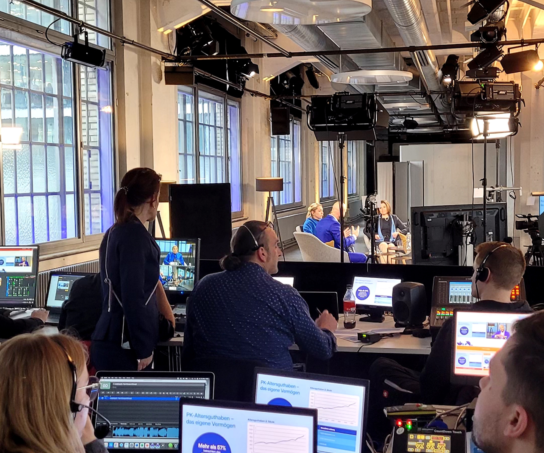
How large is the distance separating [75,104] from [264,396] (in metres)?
5.58

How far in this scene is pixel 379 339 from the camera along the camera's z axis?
4349 mm

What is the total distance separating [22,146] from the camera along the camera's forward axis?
6332mm

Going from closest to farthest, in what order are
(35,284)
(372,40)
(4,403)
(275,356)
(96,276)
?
(4,403)
(275,356)
(96,276)
(35,284)
(372,40)

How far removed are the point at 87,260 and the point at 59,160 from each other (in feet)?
3.54

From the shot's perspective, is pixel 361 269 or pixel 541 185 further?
pixel 541 185

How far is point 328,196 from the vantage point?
20.3 metres

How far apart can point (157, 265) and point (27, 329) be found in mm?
1215

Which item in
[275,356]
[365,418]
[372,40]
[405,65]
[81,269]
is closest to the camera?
[365,418]

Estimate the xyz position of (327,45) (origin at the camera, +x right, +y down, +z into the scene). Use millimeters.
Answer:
(721, -2358, 9212)

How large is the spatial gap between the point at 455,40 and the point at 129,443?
38.2 ft

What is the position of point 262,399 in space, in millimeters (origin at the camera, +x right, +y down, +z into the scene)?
(-31, 560, 2273)

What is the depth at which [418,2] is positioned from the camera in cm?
698

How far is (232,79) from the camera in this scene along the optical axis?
10886 mm

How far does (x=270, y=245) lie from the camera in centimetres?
336

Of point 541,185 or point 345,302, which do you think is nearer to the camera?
point 345,302

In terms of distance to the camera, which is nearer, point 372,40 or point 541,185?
point 372,40

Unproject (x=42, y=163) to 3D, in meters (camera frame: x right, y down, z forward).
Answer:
(-2.18, -0.60, 6.68)

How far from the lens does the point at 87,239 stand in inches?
293

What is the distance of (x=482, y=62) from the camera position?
7.37 metres

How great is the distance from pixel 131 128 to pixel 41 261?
2.27m

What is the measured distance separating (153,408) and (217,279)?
3.24 feet

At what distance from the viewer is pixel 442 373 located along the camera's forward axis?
3280mm
